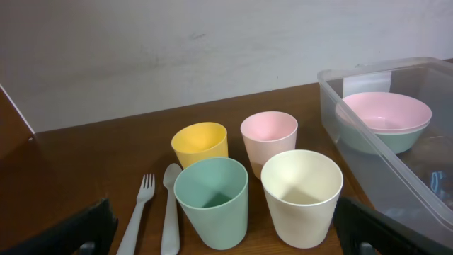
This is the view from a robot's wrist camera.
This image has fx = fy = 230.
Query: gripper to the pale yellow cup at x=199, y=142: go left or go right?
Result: The pale yellow cup at x=199, y=142? left.
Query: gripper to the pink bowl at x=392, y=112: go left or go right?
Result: The pink bowl at x=392, y=112? right.
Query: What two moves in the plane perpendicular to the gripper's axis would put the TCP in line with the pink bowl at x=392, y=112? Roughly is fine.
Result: It's 27 cm right and 7 cm down.
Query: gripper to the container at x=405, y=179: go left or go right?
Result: The container at x=405, y=179? right.
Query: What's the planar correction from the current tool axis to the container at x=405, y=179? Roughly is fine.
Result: Move 15 cm right and 5 cm down.
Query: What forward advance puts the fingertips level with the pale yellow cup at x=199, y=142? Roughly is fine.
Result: Something like 24 cm.
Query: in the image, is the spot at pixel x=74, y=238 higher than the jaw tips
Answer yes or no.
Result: No.
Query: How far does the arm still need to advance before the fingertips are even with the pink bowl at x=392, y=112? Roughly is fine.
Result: It's 27 cm.
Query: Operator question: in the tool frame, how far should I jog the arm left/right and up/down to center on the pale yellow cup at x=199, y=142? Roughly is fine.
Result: Go 4 cm left and 10 cm down.
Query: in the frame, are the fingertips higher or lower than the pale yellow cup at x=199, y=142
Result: In the frame, the fingertips appear lower than the pale yellow cup at x=199, y=142.
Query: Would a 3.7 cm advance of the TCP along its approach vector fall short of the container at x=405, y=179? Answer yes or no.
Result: yes
